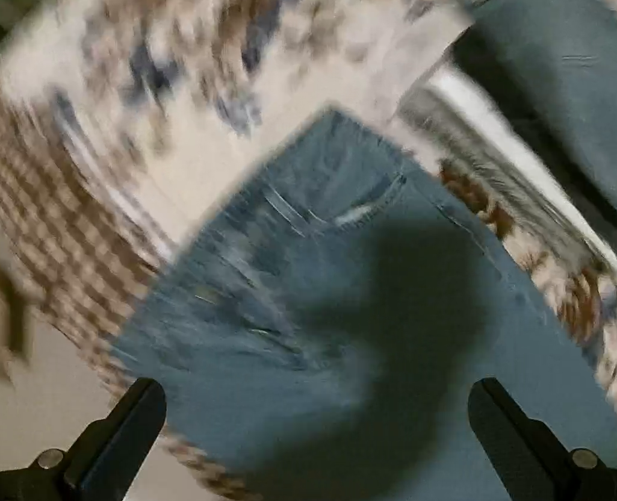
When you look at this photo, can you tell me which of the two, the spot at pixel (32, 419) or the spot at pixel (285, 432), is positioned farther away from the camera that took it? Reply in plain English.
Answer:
I think the spot at pixel (32, 419).
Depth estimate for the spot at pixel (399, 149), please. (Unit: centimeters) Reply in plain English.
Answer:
The camera is 36.2 cm from the spot at pixel (399, 149).
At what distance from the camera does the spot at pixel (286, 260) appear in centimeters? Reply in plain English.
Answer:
35.6 cm from the camera.
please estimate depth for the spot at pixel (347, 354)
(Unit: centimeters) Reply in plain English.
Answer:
Close to 34.1 cm.
